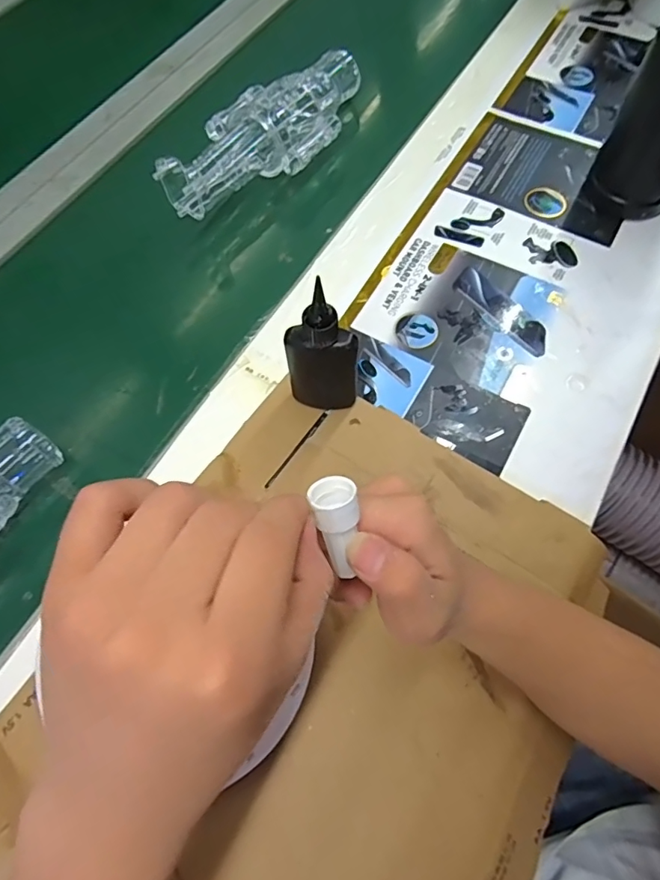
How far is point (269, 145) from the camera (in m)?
0.531
